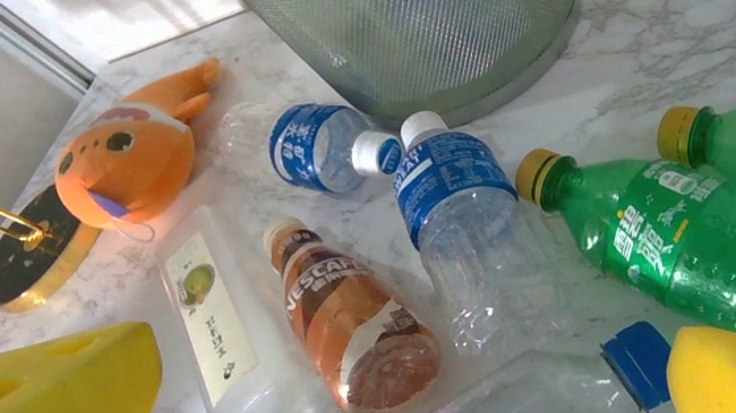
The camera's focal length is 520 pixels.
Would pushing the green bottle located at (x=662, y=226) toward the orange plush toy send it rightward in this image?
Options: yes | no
no
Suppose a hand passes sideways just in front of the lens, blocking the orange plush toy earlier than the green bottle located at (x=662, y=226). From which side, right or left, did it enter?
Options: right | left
left
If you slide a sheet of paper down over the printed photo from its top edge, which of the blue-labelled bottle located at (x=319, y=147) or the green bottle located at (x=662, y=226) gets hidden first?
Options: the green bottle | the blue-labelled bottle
the blue-labelled bottle
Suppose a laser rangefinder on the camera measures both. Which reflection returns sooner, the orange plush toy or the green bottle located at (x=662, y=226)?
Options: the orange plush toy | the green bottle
the green bottle
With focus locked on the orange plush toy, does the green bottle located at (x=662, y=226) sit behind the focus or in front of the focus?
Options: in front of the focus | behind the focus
in front of the focus
